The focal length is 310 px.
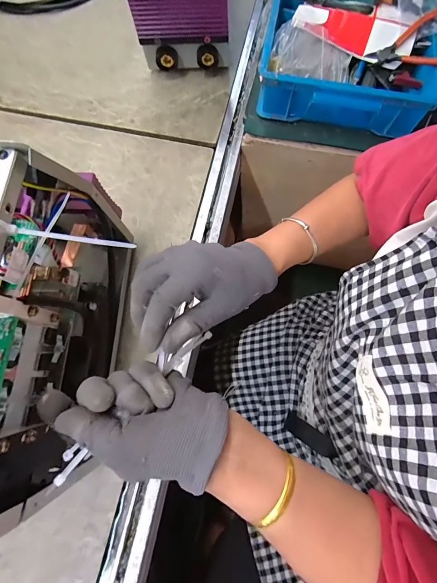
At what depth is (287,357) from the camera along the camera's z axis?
0.563 metres

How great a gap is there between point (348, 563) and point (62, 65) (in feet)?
2.715

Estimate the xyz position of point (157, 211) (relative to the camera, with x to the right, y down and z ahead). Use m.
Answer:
(-0.095, -0.131, 0.486)

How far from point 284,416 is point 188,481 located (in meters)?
0.337

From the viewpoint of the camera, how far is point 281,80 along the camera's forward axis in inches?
16.07

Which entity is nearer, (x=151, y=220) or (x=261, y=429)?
(x=151, y=220)

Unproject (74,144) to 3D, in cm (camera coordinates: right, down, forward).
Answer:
(-24.5, -25.8, 52.2)

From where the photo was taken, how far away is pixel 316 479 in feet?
1.009

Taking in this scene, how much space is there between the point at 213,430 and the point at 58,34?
30.42 inches

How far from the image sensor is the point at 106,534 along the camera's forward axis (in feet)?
1.295

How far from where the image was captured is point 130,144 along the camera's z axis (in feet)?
1.669

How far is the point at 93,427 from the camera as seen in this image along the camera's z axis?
0.863 feet

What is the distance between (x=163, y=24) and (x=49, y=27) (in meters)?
0.312

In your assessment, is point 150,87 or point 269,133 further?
point 150,87

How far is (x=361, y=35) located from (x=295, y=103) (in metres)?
0.195

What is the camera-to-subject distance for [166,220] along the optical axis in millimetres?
483

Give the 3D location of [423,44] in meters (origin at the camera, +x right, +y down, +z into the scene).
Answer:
(0.332, -0.399, 0.421)

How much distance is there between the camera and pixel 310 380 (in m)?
0.486

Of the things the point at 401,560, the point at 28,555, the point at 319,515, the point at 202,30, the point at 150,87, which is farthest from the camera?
the point at 150,87

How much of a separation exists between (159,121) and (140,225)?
20.0 cm

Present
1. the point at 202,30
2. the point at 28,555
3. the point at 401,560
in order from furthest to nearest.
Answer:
the point at 202,30 → the point at 28,555 → the point at 401,560

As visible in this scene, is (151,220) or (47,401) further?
(151,220)

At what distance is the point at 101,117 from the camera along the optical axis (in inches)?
20.89
